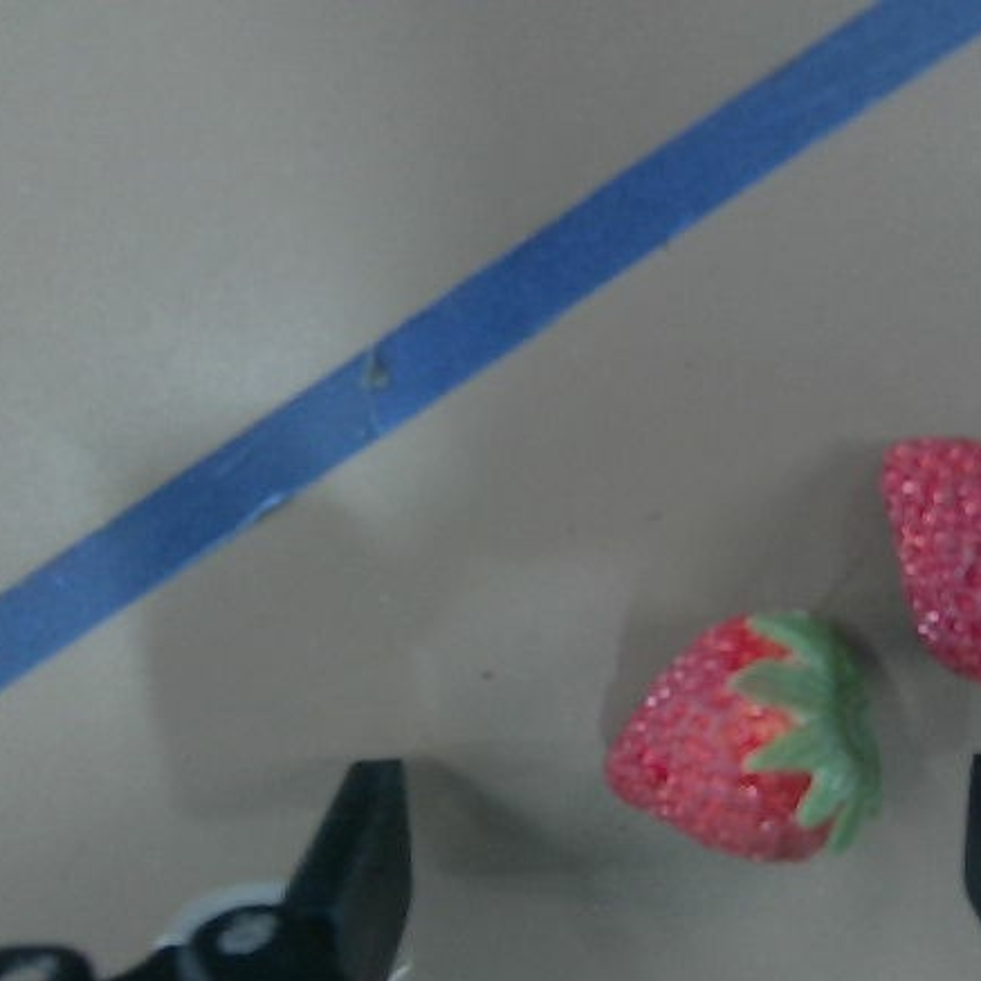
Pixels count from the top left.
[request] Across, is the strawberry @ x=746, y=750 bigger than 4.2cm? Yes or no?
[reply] No
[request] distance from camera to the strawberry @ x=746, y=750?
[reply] 12.5cm
